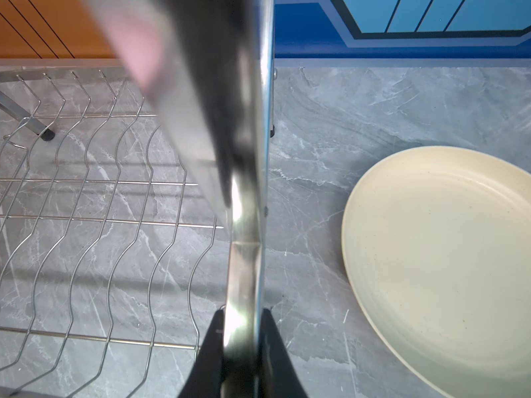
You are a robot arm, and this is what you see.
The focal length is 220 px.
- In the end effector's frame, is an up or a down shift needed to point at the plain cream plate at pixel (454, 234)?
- Down
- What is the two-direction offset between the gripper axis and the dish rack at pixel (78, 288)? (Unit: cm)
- 16.7 cm to the left, 9.9 cm down
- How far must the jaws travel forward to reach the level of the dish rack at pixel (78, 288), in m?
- 0.105 m
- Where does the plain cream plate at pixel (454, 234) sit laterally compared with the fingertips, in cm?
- 19.9 cm to the right
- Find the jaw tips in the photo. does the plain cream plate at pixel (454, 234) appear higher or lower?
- Higher
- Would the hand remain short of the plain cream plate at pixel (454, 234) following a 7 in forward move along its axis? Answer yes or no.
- No
